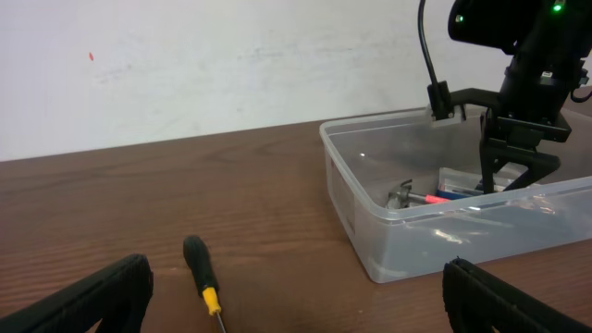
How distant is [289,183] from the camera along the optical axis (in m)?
0.441

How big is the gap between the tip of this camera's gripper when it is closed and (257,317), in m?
0.201

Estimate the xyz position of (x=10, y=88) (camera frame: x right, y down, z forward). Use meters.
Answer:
(-0.463, -0.127, 0.480)

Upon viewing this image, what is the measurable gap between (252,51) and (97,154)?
1.111 ft

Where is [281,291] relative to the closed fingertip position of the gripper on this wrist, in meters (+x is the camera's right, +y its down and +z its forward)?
(-0.015, 0.086, 0.193)

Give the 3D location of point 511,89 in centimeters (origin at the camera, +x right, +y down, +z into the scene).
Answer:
(21.1, -7.7, 29.3)

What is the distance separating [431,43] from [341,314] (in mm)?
537

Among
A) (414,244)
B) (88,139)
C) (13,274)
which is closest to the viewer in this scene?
(414,244)

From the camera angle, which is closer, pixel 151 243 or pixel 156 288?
pixel 156 288

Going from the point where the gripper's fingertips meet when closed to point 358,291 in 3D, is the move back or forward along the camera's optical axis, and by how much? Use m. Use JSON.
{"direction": "forward", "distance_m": 0.189}

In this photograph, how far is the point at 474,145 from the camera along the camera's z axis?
0.427 meters

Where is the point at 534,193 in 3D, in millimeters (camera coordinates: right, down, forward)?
(202, 23, 254)

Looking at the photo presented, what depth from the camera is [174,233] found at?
361mm

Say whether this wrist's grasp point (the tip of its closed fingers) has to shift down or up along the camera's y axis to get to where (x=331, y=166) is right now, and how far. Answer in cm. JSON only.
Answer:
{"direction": "up", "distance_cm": 3.4}

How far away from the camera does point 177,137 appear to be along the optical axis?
57.0 centimetres

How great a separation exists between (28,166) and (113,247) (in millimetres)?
319

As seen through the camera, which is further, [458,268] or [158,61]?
[158,61]

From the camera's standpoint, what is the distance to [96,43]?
471 millimetres

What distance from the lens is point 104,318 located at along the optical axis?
0.253 feet

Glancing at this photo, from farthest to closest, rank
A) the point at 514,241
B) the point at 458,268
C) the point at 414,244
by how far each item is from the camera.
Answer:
the point at 514,241 → the point at 414,244 → the point at 458,268

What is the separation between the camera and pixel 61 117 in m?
0.513

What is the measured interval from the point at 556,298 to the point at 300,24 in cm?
50.0

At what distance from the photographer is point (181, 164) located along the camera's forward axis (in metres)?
0.501

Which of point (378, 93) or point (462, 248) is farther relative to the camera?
point (378, 93)

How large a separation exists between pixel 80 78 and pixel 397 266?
0.552m

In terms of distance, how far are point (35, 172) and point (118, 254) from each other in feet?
0.995

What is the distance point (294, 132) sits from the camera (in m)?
0.588
